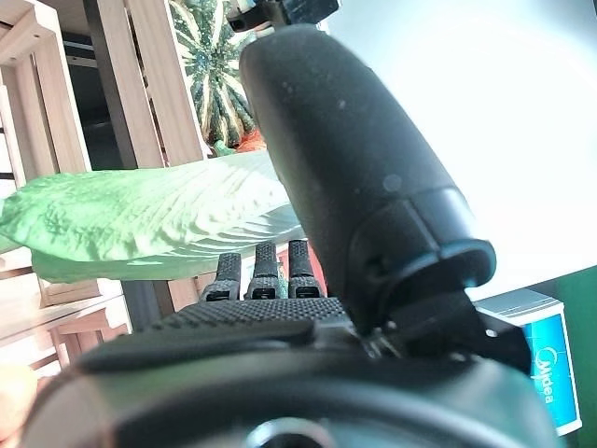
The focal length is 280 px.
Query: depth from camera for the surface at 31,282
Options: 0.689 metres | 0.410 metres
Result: 0.410 metres
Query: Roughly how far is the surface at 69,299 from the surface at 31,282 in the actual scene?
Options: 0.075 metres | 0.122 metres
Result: 0.075 metres
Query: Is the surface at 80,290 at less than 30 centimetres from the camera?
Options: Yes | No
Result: No
